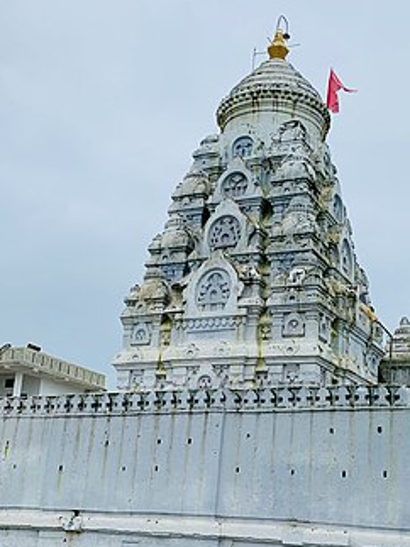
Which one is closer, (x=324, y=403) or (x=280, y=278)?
(x=324, y=403)

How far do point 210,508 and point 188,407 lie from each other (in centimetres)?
222

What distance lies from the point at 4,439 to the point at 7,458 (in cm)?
47

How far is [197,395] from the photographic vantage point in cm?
1650

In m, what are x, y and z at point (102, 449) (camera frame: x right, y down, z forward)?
(-2.29, 3.94, 17.36)

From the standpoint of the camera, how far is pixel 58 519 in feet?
56.3

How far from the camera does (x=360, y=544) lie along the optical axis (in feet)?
44.5

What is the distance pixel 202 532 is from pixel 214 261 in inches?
511

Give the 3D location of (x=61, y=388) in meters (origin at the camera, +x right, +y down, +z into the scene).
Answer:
(-9.48, 7.68, 52.06)

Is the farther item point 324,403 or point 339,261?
point 339,261

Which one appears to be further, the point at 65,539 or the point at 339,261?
the point at 339,261

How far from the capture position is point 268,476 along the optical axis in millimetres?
15135

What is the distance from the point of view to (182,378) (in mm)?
25862

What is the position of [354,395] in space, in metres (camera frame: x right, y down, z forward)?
(2.89, 2.35, 14.73)

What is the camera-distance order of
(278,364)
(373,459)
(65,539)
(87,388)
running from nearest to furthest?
(373,459) < (65,539) < (278,364) < (87,388)

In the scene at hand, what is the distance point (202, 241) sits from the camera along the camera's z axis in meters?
28.6

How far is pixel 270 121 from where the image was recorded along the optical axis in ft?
99.5

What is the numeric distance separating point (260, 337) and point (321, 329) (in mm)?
2074

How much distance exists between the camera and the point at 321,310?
975 inches

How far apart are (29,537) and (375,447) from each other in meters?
8.34

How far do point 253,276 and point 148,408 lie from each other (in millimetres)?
9997

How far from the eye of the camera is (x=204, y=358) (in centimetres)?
2570

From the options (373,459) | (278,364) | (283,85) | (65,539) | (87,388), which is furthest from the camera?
(87,388)
